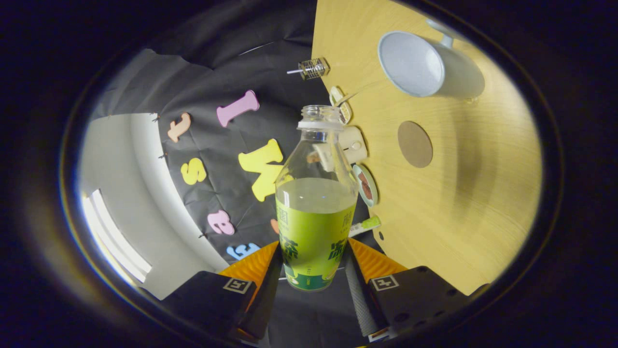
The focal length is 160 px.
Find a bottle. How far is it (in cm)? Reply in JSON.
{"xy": [316, 192], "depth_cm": 9.0}
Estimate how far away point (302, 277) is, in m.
0.111
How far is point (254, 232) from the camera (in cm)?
97.4
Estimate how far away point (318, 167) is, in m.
0.093
